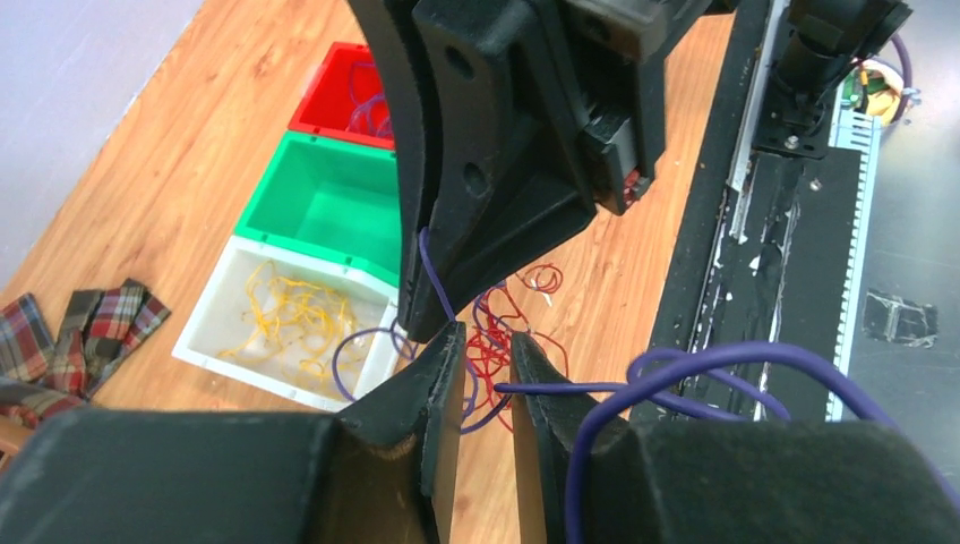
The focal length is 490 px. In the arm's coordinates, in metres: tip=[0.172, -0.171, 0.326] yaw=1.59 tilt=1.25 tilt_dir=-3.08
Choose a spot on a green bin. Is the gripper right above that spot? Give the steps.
Green bin: pixel (328, 204)
Where the gripper would land: (537, 425)
Gap right in the image ~ -0.228 m
Gap up in the image ~ 0.235 m
Image right, in the arm's axes = (cos(yaw), sin(yaw)) = (cos(1.59), sin(1.59)) = (-0.019, 1.000)
Image up, in the arm's axes = (-sin(yaw), cos(yaw)) = (-1.000, -0.019)
Move = gap right * image right + gap up * image up = -0.228 * (-0.019, 1.000) + 0.235 * (-1.000, -0.019) = (-0.231, -0.232) m
Goal = tip + move = (0.172, -0.171) + (-0.231, -0.232) = (-0.059, -0.403) m
Length of the move = sqrt((-0.231)**2 + (-0.232)**2) = 0.327 m
Lined up (within 0.02 m)? 0.327 >= 0.02, so no
